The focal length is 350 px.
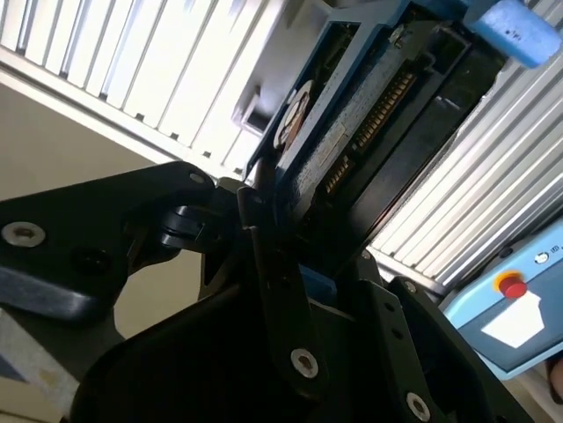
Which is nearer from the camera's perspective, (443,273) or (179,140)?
(179,140)

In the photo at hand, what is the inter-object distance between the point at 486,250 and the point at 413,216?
0.407 ft

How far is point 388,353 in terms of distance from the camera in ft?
0.257

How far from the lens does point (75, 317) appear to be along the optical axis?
63 mm

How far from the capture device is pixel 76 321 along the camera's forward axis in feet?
0.207

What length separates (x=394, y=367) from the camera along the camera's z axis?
7.5cm

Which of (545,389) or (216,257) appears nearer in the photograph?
(216,257)

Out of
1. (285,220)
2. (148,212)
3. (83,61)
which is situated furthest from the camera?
(83,61)

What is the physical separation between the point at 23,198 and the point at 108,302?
30 mm

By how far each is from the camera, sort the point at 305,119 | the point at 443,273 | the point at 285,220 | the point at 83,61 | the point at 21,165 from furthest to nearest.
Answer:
the point at 443,273
the point at 21,165
the point at 83,61
the point at 305,119
the point at 285,220

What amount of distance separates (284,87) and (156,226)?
0.284 metres

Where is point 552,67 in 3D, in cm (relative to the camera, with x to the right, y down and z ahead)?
(27.7, -14.5, 35.1)

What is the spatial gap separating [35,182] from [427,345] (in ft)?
1.513

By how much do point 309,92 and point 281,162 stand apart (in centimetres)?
4.2

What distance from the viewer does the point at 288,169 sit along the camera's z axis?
139 mm

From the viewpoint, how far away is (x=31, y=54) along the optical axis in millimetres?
341

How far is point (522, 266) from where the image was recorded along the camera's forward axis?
17.00 inches

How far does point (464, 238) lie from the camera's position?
0.460 meters

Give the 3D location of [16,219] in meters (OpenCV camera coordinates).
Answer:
(-0.052, 0.002, 0.068)

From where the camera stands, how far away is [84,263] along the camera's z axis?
6.7cm

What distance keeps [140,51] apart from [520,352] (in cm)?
65.2

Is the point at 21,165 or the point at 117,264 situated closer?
the point at 117,264

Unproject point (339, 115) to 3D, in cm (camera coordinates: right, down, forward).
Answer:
(2.1, -3.3, 12.1)
